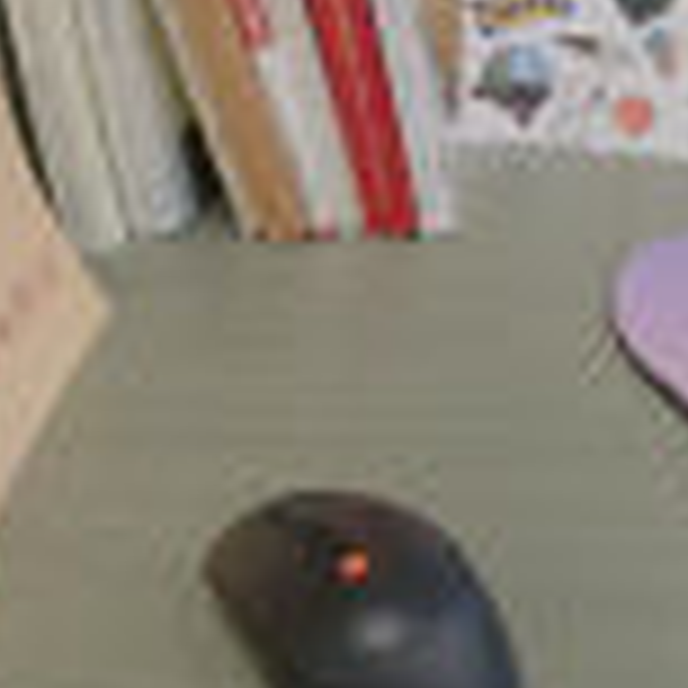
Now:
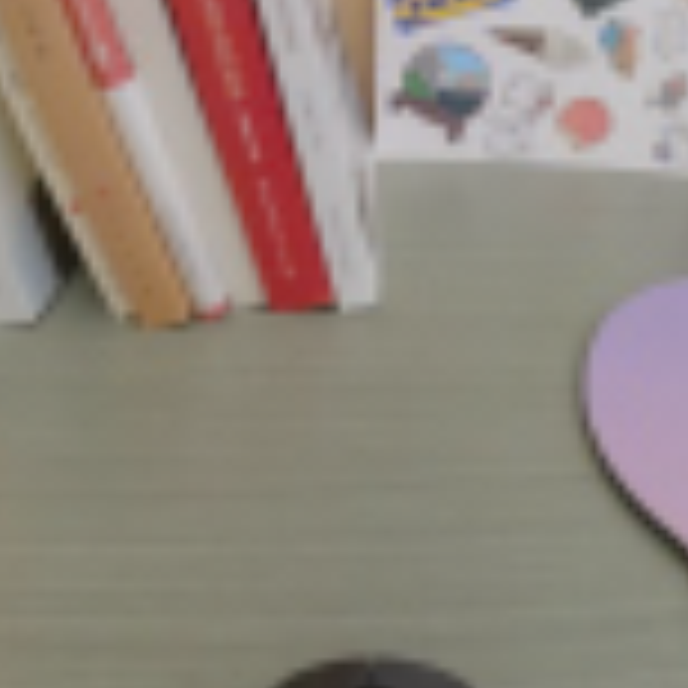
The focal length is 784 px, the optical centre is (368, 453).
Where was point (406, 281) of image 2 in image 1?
[479, 224]
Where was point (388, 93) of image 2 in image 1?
[470, 84]
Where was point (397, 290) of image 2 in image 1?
[471, 226]
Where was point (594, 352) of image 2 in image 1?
[623, 274]
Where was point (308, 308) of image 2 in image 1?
[398, 232]
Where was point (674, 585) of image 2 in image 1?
[673, 424]
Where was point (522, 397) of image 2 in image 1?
[563, 300]
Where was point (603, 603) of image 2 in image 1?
[614, 432]
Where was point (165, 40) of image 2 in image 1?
[299, 17]
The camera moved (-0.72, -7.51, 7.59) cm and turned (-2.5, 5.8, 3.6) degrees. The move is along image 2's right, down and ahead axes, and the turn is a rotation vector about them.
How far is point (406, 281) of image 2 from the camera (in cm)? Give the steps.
Match in image 1: (479, 224)
Lens distortion: too large to triangulate
Depth by eye: about 35.6 cm
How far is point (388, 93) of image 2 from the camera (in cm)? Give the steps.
Match in image 1: (470, 84)
Lens distortion: too large to triangulate
Depth by eye: about 42.1 cm
